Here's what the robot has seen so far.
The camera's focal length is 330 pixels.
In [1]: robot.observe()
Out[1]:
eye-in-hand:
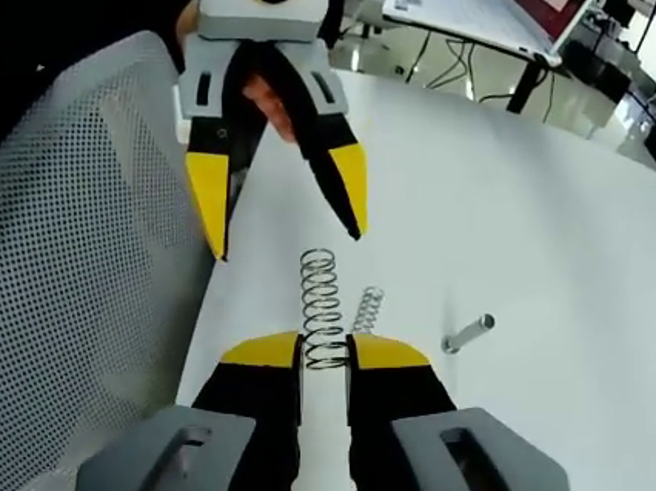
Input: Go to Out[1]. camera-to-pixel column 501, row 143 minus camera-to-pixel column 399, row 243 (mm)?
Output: It's 128 mm farther away.
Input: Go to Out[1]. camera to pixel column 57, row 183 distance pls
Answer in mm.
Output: About 143 mm.
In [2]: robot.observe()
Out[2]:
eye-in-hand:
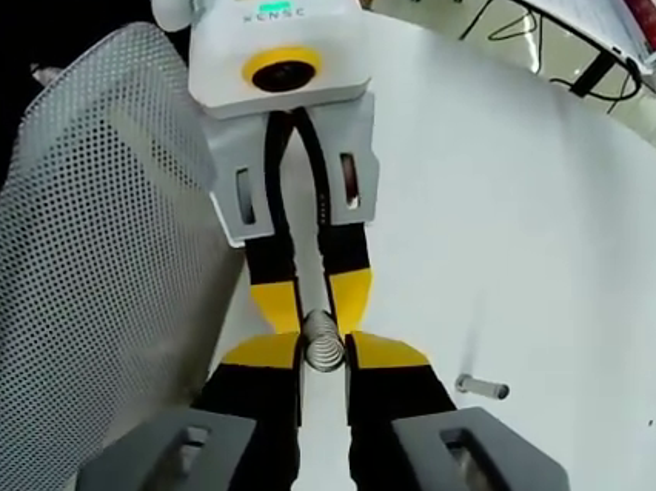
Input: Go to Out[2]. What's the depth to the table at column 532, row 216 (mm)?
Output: That's 291 mm.
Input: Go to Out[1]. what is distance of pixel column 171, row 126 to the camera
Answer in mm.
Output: About 224 mm.
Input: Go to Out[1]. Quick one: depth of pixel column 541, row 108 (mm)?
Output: I'd say 2258 mm.
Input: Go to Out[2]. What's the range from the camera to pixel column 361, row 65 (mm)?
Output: Pixel column 361, row 65 sits about 103 mm away.
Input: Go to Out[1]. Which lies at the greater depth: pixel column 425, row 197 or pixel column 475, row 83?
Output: Pixel column 475, row 83 is further away.
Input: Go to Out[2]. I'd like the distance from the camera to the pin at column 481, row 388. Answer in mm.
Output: Its depth is about 206 mm.
